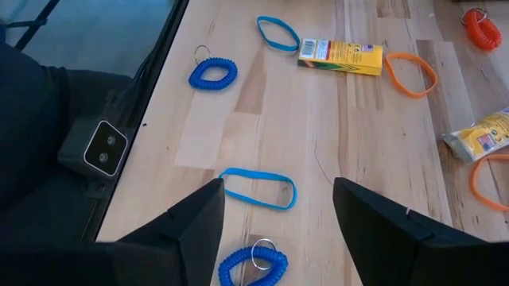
<question>If this photo were rotated 90 degrees counterclockwise, would the yellow packet at pixel [478, 140] be below or above the blue coil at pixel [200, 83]?</question>
<answer>above</answer>
<question>If the yellow packet at pixel [478, 140] were nudged slightly rightward in the image, would it get farther sideways from the blue coil?</question>
<answer>yes</answer>
